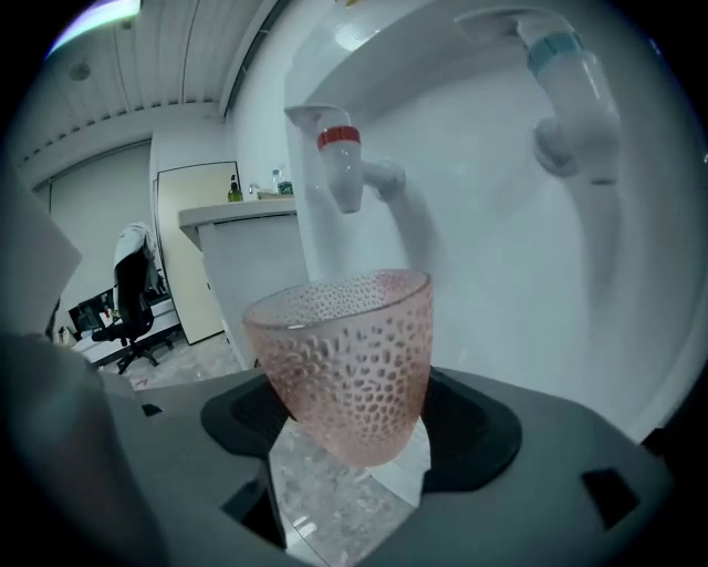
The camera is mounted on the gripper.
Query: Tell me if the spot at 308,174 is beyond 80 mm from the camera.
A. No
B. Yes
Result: B.
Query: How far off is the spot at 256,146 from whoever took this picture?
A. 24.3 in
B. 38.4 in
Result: B.
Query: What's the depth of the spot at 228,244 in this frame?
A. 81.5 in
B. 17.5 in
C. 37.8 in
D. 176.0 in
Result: B.
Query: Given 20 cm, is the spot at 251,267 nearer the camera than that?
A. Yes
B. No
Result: B.
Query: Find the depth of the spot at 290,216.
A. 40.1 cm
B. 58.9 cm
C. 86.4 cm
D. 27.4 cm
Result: B.
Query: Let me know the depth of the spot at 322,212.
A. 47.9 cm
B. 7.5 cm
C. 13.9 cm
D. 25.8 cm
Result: C.
